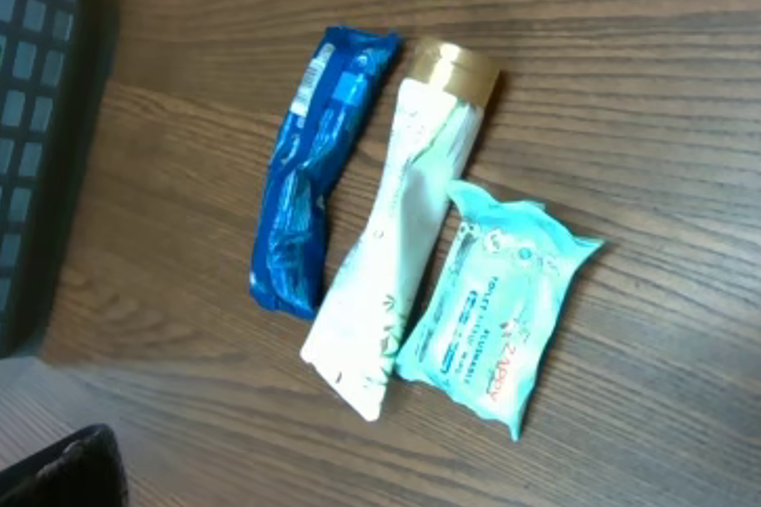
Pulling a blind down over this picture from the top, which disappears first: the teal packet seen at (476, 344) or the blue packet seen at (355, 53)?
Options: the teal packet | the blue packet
the blue packet
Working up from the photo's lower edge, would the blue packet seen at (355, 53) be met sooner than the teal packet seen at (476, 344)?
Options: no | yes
no
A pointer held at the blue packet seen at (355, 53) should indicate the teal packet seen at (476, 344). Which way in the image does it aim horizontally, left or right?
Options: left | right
right
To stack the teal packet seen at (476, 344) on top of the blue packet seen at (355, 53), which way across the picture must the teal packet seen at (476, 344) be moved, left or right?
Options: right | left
left
